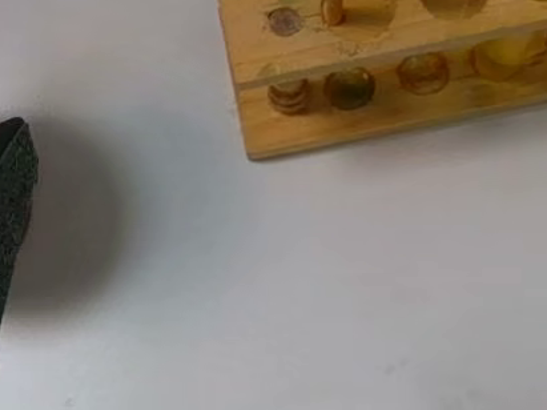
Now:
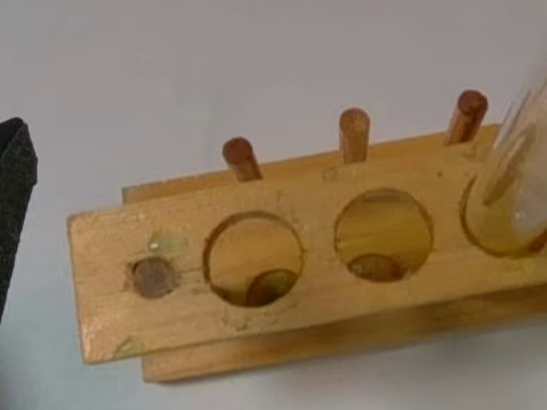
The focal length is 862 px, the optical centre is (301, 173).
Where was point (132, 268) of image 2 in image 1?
[267, 15]
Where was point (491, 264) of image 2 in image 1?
[534, 5]
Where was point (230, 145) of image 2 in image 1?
out of view
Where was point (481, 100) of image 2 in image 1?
out of view
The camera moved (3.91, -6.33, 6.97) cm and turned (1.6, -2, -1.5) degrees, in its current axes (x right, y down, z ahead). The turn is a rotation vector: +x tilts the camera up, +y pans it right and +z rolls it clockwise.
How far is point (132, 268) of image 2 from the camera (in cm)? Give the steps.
In image 1: (267, 15)
Lens distortion: small
With the camera's turn undone = (267, 15) rotated by (-1.6, 2, 1.5) degrees = (301, 39)
Disparity in y = 39 - 268 = -229 px
Pixels from centre = 39 - 173 = -134 px
Depth = (focal length · move down - pixels from centre · move ahead) / disparity = (862 · (-6.33) - (-134) · 6.97) / (-229) = (-5456.46 - (-933.98)) / (-229) = -4522.48 / (-229) = 19.7 cm
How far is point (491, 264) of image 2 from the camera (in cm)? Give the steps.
In image 1: (534, 5)
Lens distortion: small
With the camera's turn undone = (534, 5) rotated by (-1.6, 2, 1.5) degrees = (569, 35)
Disparity in y = 35 - 264 = -229 px
Pixels from centre = 35 - 173 = -138 px
Depth = (focal length · move down - pixels from centre · move ahead) / disparity = (862 · (-6.33) - (-138) · 6.97) / (-229) = (-5456.46 - (-961.86)) / (-229) = -4494.6 / (-229) = 19.6 cm
